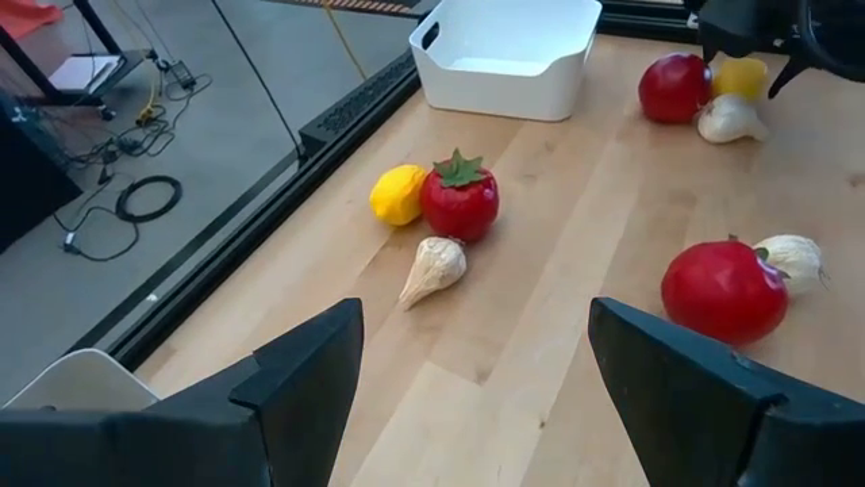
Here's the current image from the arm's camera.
On a slide of this picture viewed from its printed side, which way from the red tomato seen at x=722, y=286 is the lemon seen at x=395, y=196, right or left?
left
Moving at the same steady speed straight from the camera, which could the gripper reach last, the lemon or the red tomato seen at x=722, y=286?
the lemon
Seen from the camera, does reaching the red tomato seen at x=722, y=286 from its left put the hand between the lemon and the red tomato seen at x=722, y=286?
yes
Towing the red tomato seen at x=722, y=286 and the lemon away from the lens together, is the lemon the trailing one?
no
